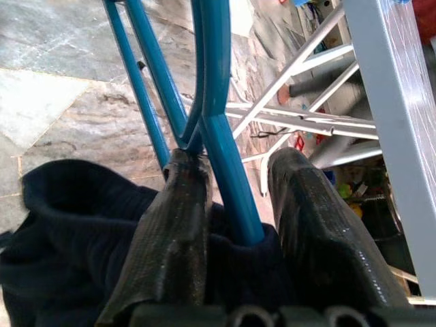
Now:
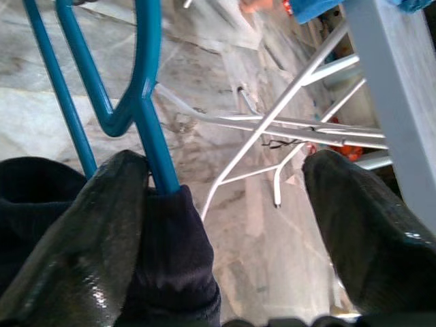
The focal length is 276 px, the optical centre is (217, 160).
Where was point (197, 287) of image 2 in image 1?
moved
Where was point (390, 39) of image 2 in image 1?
[386, 28]
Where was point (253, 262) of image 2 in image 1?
hidden
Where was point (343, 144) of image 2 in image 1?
[332, 133]
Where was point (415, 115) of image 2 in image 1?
[407, 106]
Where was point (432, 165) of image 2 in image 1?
[420, 156]
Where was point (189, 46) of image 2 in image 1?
[178, 29]
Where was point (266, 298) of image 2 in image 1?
hidden
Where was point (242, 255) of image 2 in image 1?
hidden
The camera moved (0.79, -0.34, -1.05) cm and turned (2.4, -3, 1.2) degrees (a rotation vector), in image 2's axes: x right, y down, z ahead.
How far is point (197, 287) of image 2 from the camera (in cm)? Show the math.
In image 1: it moved, so can't triangulate
Depth ≈ 10.1 cm
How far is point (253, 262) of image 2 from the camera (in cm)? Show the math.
In image 1: hidden, so can't triangulate
Depth ≈ 112.3 cm
